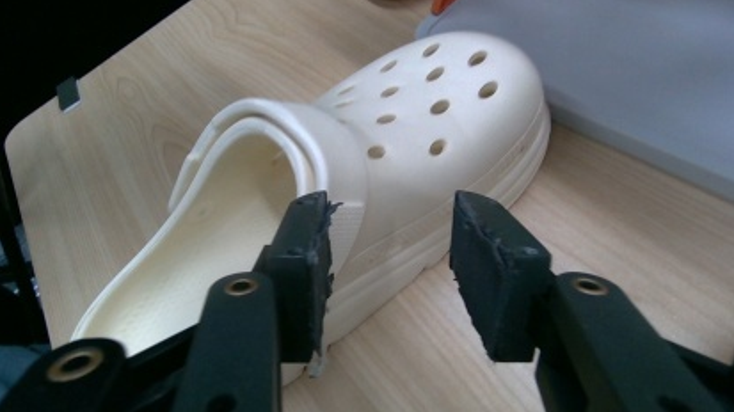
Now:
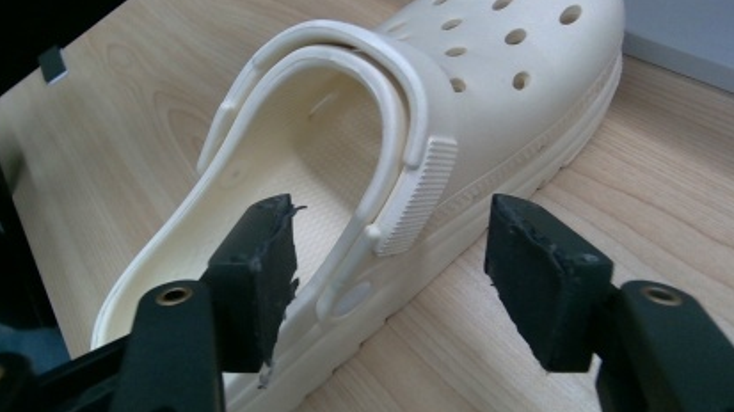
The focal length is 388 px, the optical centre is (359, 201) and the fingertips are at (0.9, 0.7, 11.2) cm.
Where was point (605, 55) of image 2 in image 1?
[518, 126]
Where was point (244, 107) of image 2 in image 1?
[205, 159]
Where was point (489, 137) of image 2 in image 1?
[404, 196]
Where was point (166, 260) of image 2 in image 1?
[140, 282]
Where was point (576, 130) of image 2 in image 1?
[506, 184]
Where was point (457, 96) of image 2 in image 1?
[370, 164]
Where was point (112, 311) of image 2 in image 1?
[88, 326]
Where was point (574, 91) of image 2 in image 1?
[487, 157]
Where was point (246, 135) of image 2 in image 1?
[208, 182]
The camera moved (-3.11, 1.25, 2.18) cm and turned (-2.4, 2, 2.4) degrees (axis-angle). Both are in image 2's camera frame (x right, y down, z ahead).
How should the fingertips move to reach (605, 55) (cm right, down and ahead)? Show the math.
Same point in image 1: (518, 126)
Lens distortion: small
Corrected for the turn = (518, 126) rotated by (2.4, -2, -2.4) degrees = (500, 104)
Shift in x = 500 - 605 = -105 px
Pixels from centre = 500 - 359 = 141 px
Depth = (focal length × move right - pixels from centre × move ahead) / shift = (388 × (-3.11) - 141 × 2.18) / (-105) = (-1206.68 - 307.38) / (-105) = -1514.06 / (-105) = 14.4 cm
Right of the camera = (x - centre x) × depth / focal length = (605 - 359) × 14.4 / 388 = 9.1 cm
Down from the camera = (y - centre y) × depth / focal length = (55 - 201) × 14.4 / 388 = -5.4 cm
From the fingertips = (right, down, depth) - fingertips = (9.1, -5.4, 14.4) - (0.9, 0.7, 11.2) = (8.2, -6.1, 3.2) cm
Between the fingers? no
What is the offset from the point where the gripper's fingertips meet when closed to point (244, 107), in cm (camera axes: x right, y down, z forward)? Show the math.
Same point in image 1: (205, 159)
Lens distortion: small
Corrected for the turn = (205, 159) rotated by (2.4, -2, -2.4) degrees = (186, 149)
Shift in x = 186 - 244 = -58 px
Pixels from centre = 186 - 359 = -173 px
Depth = (focal length × move right - pixels from centre × move ahead) / shift = (388 × (-3.11) - (-173) × 2.18) / (-58) = (-1206.68 - (-377.14)) / (-58) = -829.54 / (-58) = 14.3 cm
Right of the camera = (x - centre x) × depth / focal length = (244 - 359) × 14.3 / 388 = -4.2 cm
Down from the camera = (y - centre y) × depth / focal length = (107 - 201) × 14.3 / 388 = -3.5 cm
From the fingertips = (right, down, depth) - fingertips = (-4.2, -3.5, 14.3) - (0.9, 0.7, 11.2) = (-5.1, -4.2, 3.1) cm
Between the fingers? no
